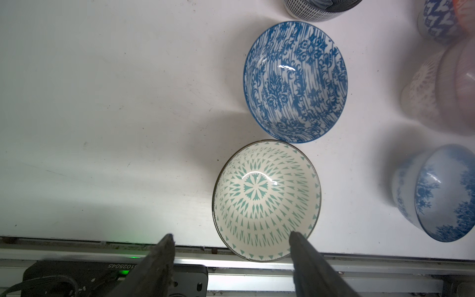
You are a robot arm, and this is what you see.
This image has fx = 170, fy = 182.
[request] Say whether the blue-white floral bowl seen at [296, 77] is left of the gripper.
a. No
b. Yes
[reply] a
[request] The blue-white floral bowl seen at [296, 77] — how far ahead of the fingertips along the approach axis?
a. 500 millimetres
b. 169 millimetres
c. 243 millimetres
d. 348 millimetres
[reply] b
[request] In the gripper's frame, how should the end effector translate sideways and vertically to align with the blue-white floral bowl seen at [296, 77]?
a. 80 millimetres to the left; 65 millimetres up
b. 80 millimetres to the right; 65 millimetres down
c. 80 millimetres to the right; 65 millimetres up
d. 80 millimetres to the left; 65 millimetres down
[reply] c
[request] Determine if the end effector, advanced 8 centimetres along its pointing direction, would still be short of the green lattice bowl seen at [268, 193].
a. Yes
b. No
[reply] a
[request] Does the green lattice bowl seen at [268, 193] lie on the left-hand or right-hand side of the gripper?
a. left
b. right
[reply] b
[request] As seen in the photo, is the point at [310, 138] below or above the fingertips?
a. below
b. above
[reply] b
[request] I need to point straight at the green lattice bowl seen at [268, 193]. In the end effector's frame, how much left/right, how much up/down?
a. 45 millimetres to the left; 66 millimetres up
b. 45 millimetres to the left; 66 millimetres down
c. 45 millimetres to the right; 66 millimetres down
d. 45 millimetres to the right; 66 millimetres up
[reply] c
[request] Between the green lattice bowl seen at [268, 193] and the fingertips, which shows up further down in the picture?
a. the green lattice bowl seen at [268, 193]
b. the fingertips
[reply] b
